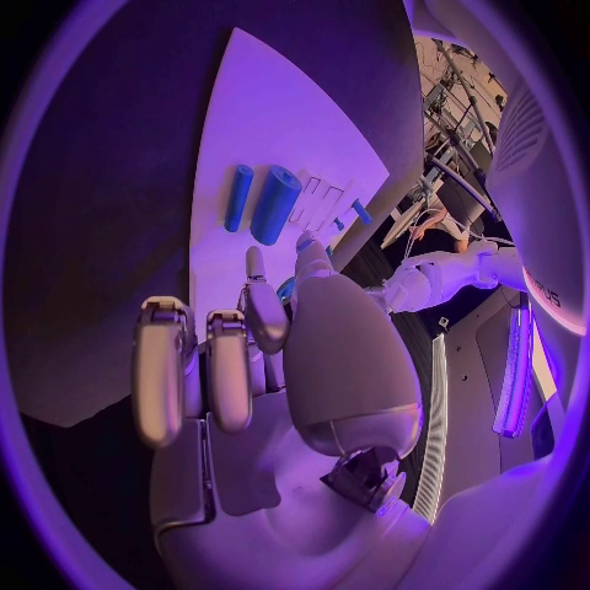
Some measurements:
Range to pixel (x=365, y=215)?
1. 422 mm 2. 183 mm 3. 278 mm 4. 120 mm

3

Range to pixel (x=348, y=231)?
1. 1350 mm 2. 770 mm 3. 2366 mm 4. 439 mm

4

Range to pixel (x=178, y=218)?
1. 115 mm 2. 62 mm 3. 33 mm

1

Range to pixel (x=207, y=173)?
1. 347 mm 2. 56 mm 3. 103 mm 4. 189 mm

3

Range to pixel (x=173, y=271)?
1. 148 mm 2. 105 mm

1

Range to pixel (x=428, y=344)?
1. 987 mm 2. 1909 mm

2

